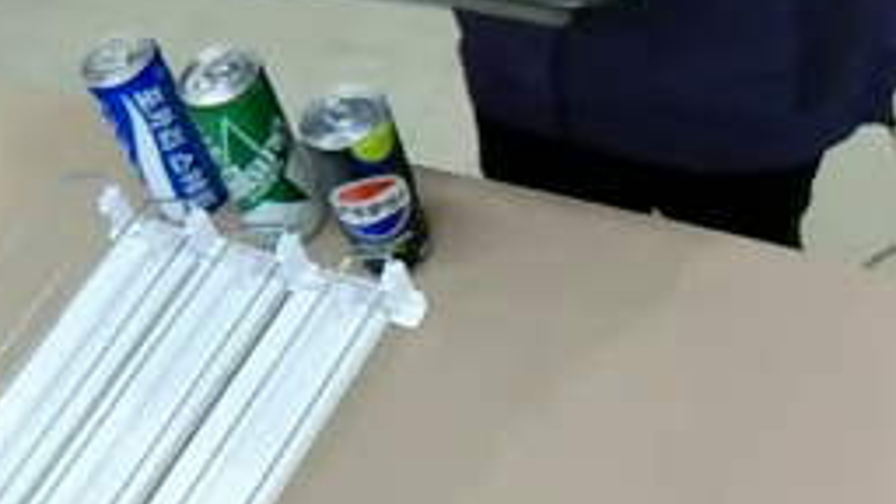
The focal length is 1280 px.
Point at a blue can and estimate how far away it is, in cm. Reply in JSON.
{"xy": [131, 82], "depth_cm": 75.9}
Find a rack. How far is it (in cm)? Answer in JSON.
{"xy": [155, 369], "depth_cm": 77.4}
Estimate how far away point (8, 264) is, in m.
0.889
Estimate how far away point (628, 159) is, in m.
0.902
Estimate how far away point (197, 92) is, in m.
0.722
